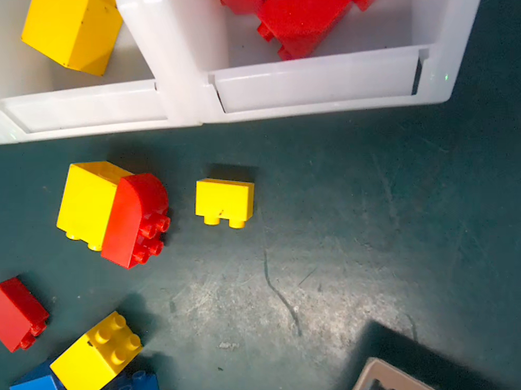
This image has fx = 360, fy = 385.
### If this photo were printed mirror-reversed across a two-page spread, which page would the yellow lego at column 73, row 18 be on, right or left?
right

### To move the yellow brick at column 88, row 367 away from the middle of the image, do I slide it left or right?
left

